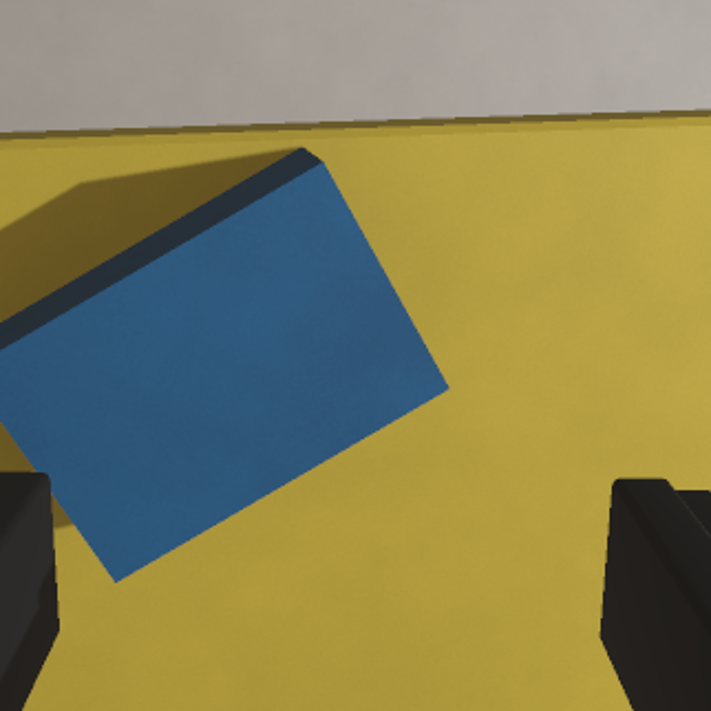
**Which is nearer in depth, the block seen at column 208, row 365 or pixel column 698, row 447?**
The closer one is the block seen at column 208, row 365.

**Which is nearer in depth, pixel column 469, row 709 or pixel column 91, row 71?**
The closer one is pixel column 469, row 709.

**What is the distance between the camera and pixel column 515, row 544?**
277mm from the camera.

